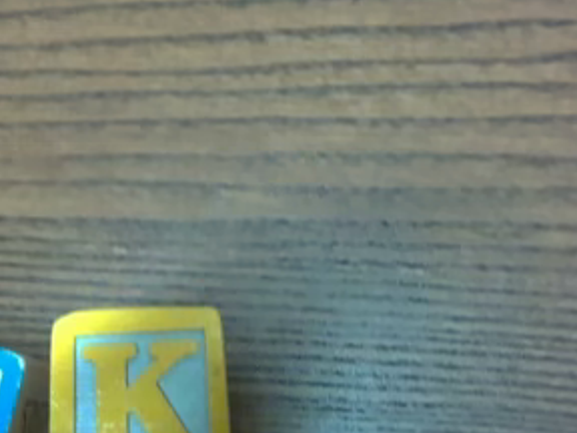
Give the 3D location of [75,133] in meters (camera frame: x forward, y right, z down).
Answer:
(0.152, -0.051, -0.020)

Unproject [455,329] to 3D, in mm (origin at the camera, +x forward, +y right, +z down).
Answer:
(144, 35, 24)

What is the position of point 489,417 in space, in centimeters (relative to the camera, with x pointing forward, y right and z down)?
(13.9, 4.1, 4.2)

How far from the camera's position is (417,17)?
17.0 cm

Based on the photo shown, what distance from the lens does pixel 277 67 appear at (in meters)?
0.16

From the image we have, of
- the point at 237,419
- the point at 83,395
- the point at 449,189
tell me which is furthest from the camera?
the point at 449,189

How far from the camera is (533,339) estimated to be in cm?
14.5

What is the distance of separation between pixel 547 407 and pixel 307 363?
0.05 m

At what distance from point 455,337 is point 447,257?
0.70 inches

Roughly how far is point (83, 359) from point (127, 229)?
44 millimetres

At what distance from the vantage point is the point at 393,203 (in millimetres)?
153

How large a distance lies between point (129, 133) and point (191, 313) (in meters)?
0.06

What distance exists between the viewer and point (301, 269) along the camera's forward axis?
14.6 centimetres

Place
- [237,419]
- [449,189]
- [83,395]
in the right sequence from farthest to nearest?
[449,189] > [237,419] > [83,395]

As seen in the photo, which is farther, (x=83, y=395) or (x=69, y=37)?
(x=69, y=37)

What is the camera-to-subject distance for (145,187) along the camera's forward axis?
0.15 m

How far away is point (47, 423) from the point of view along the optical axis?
0.395ft

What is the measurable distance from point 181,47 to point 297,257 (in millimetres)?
61

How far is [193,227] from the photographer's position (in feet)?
0.48

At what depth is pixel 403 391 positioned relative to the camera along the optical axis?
0.456 feet
